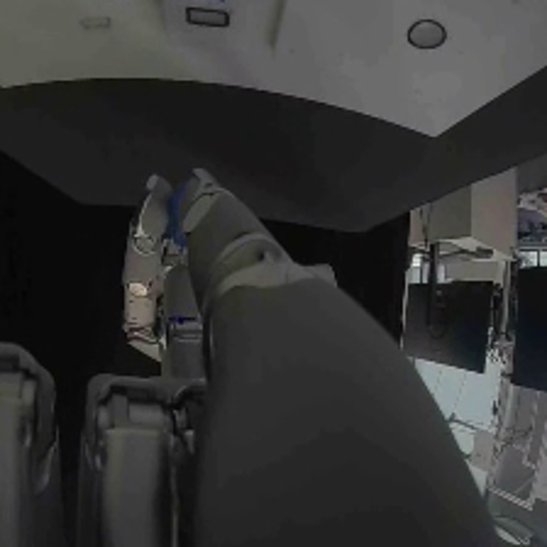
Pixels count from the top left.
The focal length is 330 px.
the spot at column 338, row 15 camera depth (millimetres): 173
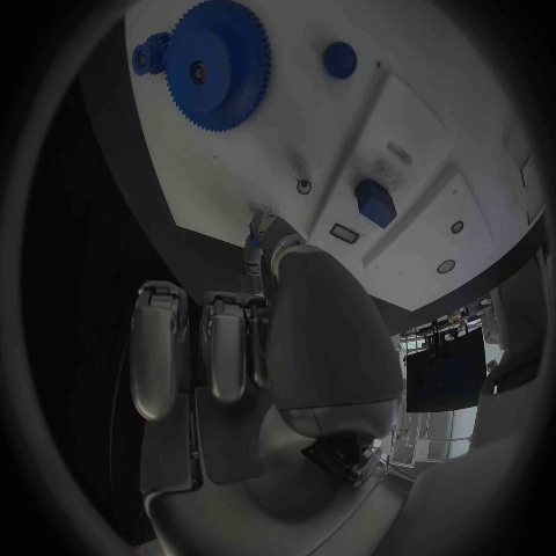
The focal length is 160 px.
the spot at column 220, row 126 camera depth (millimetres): 75
